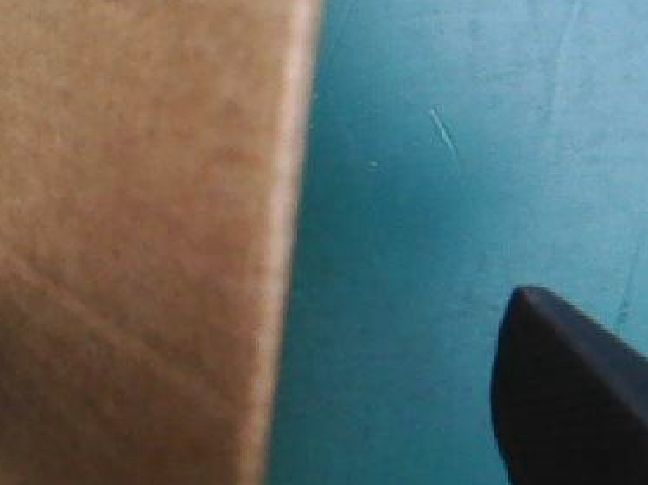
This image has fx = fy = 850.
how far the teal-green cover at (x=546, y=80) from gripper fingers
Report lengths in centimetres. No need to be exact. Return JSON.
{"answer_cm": 9}
